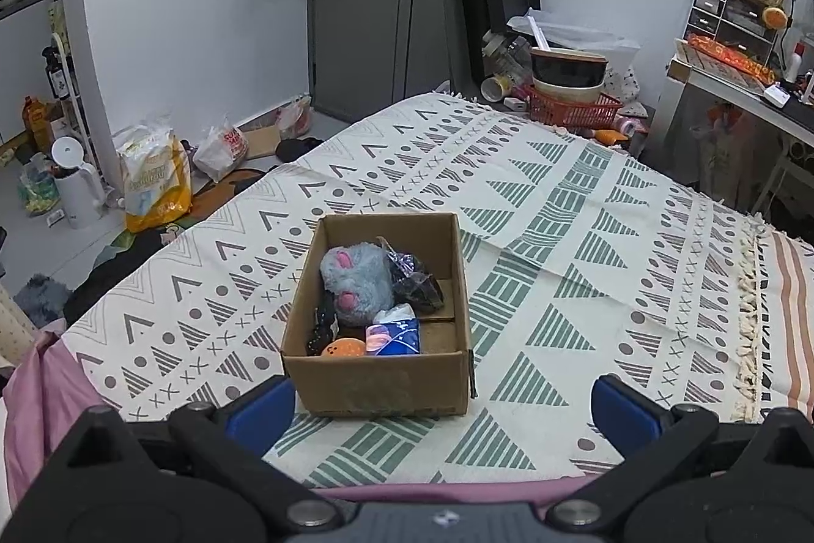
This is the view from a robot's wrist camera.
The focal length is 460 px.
The grey plush toy at pixel column 356, row 272 less wide than 200 mm? Return JSON.
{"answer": true}
Tell me how far into the scene the orange basket sits, measured from the camera. (in millimeters) Return JSON.
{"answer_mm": 873}
I'm trying to tell which is farther from the camera, the grey plush toy at pixel column 356, row 272 or the cardboard box at pixel column 430, row 382. Return JSON.
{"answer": "grey plush toy"}
What is the distance between the camera and the white kettle? (in millimeters) Return JSON.
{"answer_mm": 1103}
